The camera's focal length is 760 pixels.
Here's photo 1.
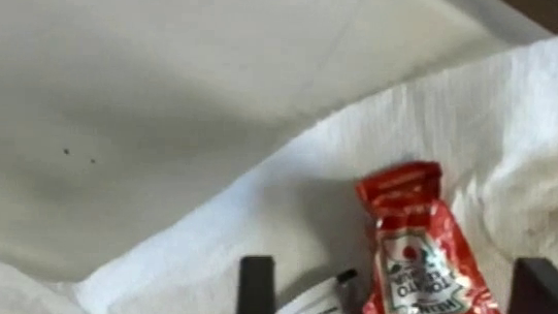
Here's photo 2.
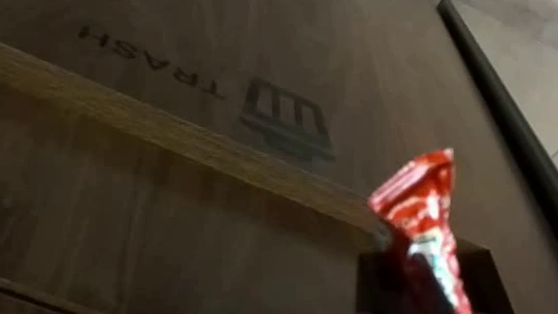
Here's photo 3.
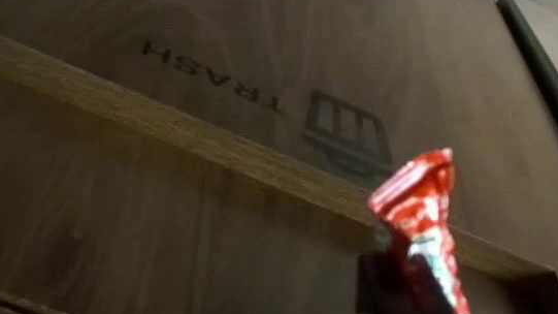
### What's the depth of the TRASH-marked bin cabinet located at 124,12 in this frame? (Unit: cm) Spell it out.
Forty-three centimetres

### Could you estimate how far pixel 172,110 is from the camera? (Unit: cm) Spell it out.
Thirty-seven centimetres

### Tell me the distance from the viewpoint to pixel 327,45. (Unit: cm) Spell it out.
Fifty-two centimetres

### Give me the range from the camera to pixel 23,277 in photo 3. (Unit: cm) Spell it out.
Twenty-five centimetres

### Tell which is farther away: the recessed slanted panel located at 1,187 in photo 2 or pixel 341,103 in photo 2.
Pixel 341,103 in photo 2

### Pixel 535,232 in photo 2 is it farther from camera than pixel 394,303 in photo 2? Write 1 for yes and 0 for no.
1

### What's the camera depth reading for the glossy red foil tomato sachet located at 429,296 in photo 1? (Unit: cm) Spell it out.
Twenty-one centimetres

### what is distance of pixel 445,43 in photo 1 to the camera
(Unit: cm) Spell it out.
Nineteen centimetres

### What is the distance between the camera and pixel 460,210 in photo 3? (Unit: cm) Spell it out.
Forty-two centimetres

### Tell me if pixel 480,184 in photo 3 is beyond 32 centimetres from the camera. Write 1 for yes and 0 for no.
1

